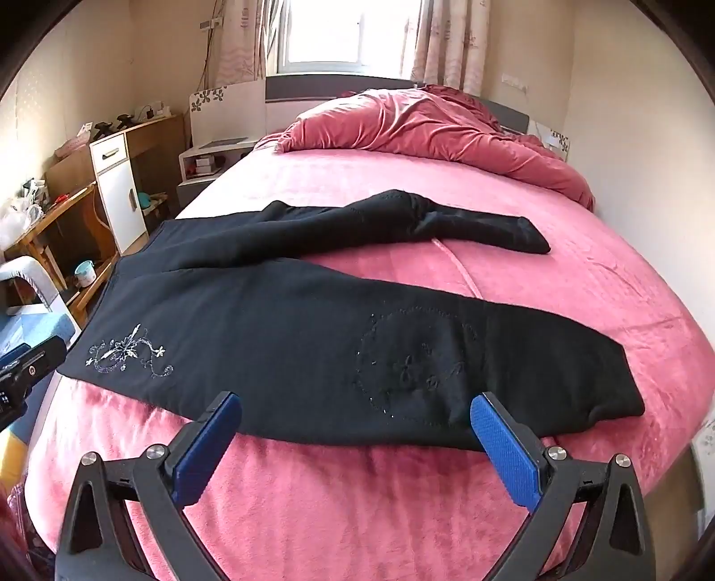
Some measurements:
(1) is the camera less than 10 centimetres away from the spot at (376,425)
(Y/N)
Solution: N
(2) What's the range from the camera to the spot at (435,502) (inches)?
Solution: About 7.1 inches
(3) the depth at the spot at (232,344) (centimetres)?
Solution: About 26.1 centimetres
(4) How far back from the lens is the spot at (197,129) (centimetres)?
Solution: About 137.3 centimetres
